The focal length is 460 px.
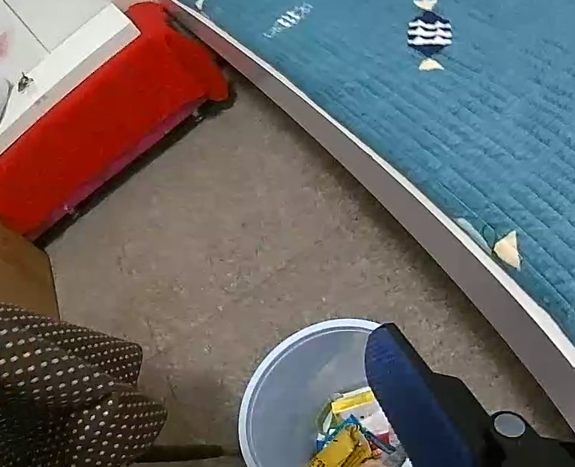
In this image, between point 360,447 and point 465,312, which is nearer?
point 360,447

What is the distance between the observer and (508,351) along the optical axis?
2.351 ft

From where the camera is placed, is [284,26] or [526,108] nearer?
[526,108]

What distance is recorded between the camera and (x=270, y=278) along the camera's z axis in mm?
996

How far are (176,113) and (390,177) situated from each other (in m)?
0.915

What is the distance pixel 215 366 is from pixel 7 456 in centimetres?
59.1

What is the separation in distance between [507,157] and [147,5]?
1237 millimetres

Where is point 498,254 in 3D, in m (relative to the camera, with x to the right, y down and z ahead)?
(0.198, 0.022, 0.399)

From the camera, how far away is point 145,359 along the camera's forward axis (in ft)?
3.265

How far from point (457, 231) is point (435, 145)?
97 millimetres

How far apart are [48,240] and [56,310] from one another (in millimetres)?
309

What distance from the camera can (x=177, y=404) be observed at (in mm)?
905

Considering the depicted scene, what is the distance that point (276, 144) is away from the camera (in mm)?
1206

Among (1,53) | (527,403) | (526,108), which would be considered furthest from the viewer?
(1,53)

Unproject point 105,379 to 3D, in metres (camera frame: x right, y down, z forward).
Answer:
(-0.160, 0.137, 0.387)

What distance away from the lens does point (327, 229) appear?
39.61 inches

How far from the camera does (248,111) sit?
1320 millimetres

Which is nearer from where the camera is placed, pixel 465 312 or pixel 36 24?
pixel 465 312

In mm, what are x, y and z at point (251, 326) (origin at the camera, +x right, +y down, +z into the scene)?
(-70, 193, 949)

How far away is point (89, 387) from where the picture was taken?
36.8cm

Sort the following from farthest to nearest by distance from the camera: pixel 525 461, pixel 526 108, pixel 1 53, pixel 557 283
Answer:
pixel 1 53 → pixel 526 108 → pixel 557 283 → pixel 525 461

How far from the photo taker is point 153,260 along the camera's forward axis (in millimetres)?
1151

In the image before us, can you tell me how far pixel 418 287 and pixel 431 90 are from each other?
0.434 meters
